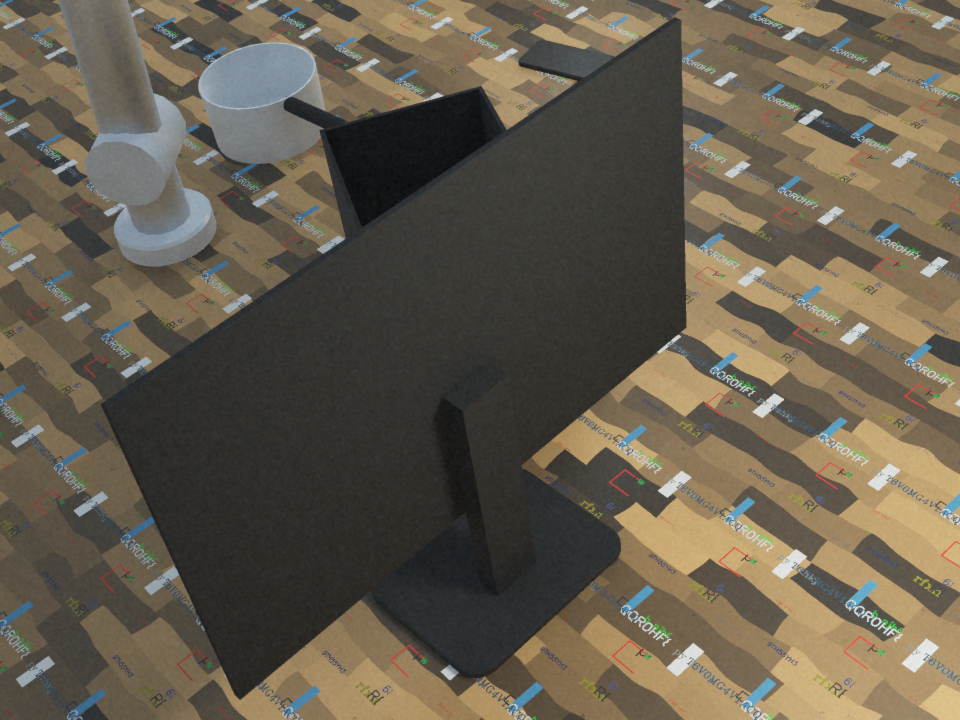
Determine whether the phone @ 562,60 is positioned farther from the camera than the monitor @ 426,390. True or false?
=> True
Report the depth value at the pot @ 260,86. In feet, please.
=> 6.6 ft
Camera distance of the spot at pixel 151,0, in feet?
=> 7.6 ft
